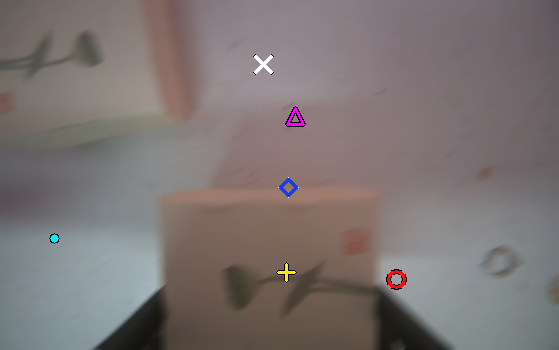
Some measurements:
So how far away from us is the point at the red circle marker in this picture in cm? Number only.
13.9
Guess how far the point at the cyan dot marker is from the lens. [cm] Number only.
13.6
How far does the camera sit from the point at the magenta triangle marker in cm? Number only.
13.5
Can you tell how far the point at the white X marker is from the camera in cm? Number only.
13.4
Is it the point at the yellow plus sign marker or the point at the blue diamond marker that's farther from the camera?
point at the blue diamond marker
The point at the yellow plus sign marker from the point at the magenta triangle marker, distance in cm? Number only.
9.3
